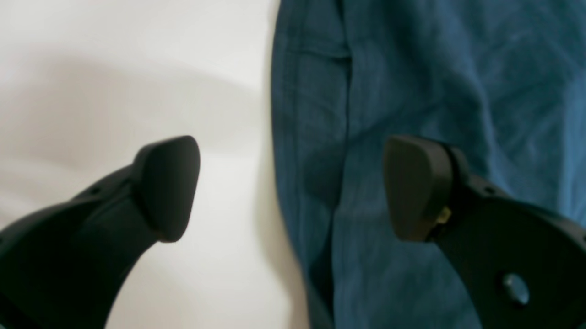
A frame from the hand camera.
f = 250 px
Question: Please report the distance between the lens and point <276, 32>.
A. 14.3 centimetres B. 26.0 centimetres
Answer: A

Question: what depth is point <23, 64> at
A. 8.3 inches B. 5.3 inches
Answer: B

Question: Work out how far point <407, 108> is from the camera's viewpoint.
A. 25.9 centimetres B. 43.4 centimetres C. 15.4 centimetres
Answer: C

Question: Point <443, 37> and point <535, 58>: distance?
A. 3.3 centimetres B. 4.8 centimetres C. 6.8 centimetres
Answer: C

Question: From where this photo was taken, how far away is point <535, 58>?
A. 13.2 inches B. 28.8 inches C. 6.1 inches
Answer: C

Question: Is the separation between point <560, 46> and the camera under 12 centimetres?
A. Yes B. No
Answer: B

